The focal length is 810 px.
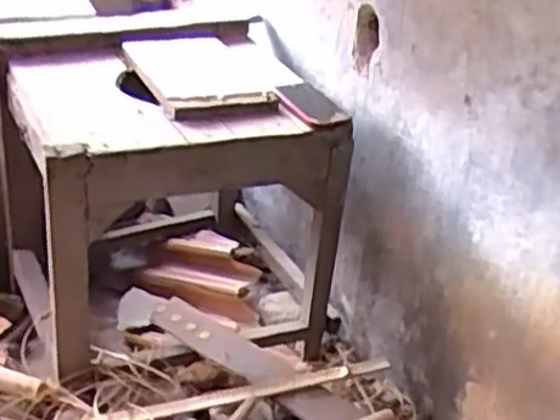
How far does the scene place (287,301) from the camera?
1.492 meters

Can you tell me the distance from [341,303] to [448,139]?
441 millimetres

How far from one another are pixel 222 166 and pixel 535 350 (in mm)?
494

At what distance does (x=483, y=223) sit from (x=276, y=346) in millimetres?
525

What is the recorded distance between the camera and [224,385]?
4.315 feet

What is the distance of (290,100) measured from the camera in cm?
124.1

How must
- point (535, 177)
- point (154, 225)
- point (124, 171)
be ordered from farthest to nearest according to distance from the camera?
point (154, 225), point (124, 171), point (535, 177)

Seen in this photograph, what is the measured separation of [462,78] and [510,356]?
1.215 feet

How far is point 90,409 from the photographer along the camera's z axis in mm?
1186

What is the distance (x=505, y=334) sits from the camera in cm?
104.6

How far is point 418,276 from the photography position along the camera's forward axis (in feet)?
4.031

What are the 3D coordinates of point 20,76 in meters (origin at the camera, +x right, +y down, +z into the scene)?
(-0.397, -0.205, 1.279)

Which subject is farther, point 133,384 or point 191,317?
point 191,317

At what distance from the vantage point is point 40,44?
1.373 m

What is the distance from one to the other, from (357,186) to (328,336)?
289 millimetres

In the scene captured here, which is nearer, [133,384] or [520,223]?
[520,223]

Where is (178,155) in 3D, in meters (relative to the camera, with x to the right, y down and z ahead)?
(-0.138, -0.075, 1.123)

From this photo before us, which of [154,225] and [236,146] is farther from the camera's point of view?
[154,225]

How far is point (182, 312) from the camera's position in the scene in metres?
1.369

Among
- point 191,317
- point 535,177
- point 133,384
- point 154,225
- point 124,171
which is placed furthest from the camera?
point 154,225

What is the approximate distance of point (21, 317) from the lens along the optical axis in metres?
1.391

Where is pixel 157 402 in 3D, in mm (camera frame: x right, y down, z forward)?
(-179, 282, 1204)

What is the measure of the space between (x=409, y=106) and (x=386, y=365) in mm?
414
